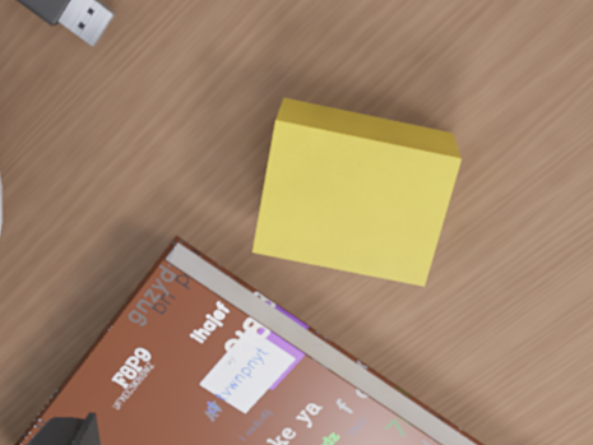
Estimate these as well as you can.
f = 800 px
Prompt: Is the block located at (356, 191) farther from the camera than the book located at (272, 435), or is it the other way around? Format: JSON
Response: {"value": "book"}

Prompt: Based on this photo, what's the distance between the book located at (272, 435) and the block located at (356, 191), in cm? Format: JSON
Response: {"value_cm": 10.0}

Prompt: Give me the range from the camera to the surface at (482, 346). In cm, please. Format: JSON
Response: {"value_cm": 28.1}

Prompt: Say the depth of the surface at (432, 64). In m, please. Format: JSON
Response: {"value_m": 0.241}

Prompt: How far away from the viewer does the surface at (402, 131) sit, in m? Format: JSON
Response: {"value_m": 0.241}

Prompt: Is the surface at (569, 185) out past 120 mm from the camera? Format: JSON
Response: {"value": true}

